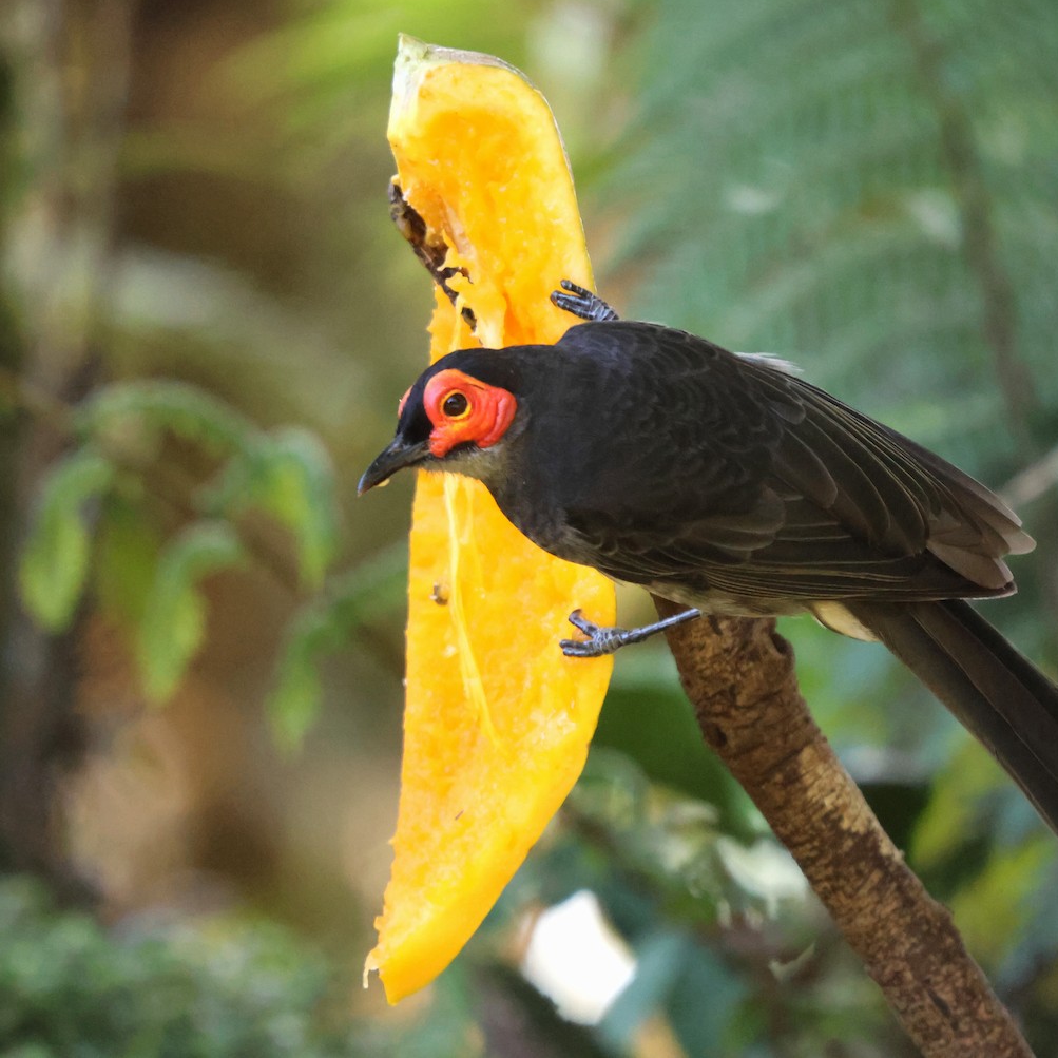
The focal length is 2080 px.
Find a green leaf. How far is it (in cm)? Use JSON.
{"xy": [328, 638], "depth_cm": 73.1}
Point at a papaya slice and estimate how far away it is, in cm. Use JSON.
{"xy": [464, 545], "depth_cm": 53.8}
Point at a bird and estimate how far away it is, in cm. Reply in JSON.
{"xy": [762, 521], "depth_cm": 52.0}
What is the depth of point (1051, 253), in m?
0.88
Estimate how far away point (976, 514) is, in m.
0.54
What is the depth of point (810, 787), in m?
0.47
